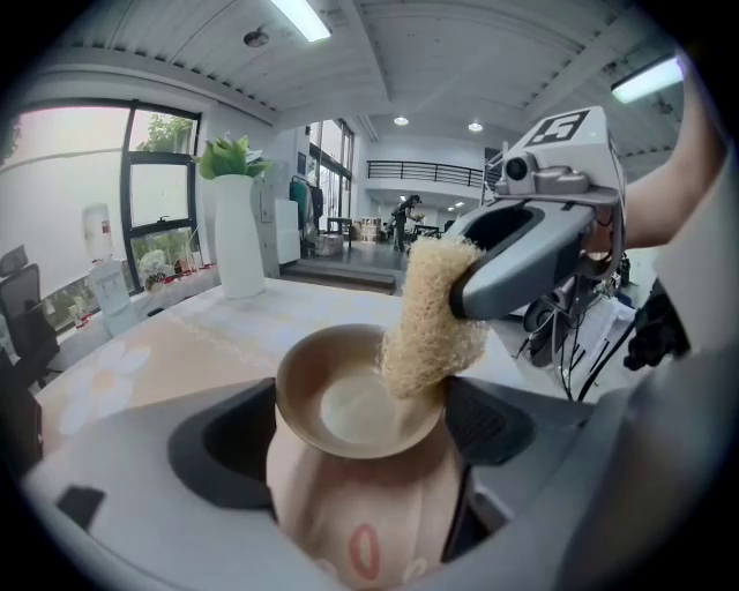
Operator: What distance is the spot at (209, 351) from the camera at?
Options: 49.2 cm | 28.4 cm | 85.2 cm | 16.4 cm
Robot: 16.4 cm
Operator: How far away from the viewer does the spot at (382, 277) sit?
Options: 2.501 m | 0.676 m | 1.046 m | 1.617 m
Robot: 2.501 m
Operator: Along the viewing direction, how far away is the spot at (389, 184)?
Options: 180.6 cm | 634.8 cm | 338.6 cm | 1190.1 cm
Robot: 634.8 cm
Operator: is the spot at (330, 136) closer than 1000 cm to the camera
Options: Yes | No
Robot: Yes
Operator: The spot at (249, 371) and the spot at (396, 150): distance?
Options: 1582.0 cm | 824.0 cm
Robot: 824.0 cm
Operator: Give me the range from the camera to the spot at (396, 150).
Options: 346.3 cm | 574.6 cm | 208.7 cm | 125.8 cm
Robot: 574.6 cm
